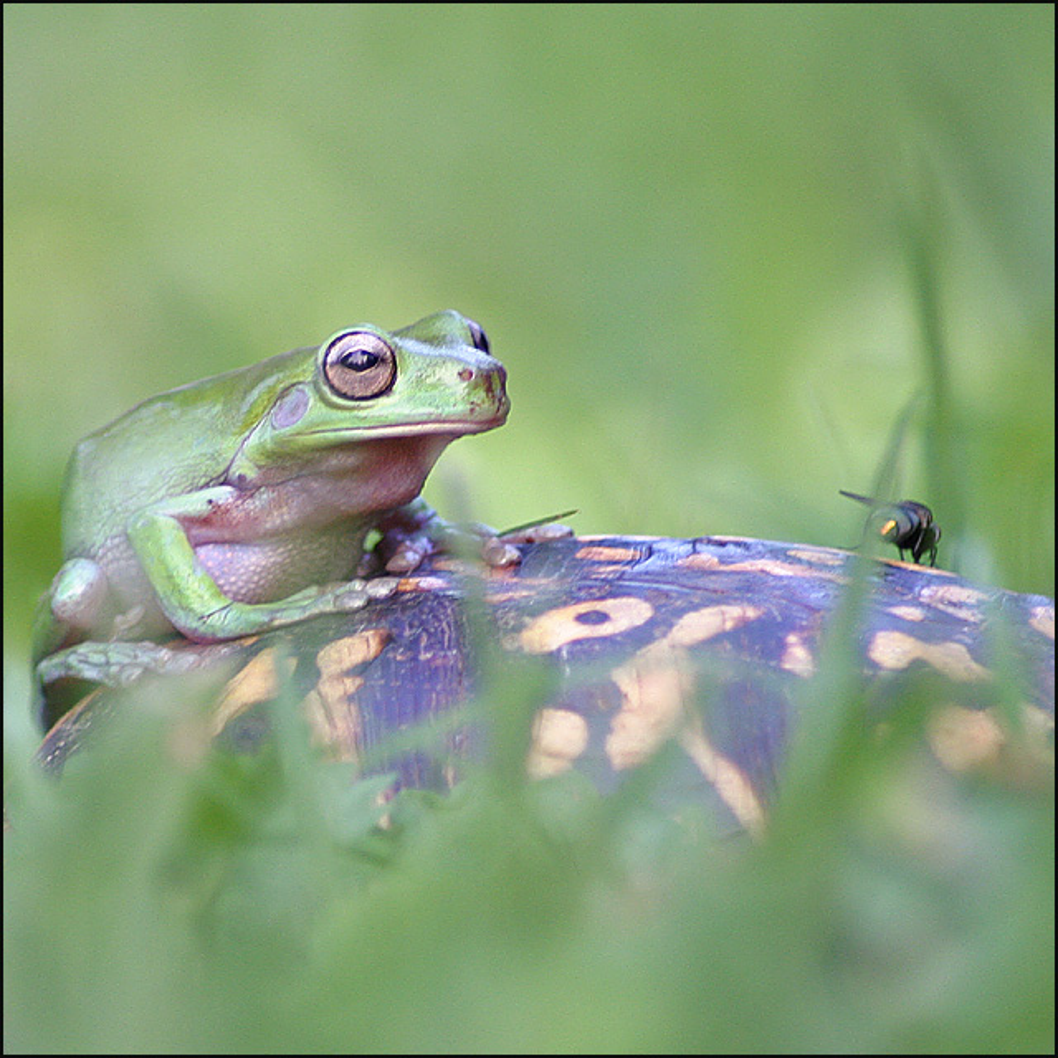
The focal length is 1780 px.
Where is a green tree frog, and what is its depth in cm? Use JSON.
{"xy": [263, 495], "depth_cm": 24.7}
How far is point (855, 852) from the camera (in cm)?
14.4
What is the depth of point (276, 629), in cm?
22.5
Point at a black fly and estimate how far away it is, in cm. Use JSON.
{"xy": [903, 526], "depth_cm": 23.6}
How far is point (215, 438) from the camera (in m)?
0.25
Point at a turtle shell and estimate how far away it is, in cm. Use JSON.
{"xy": [629, 660], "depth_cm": 19.7}
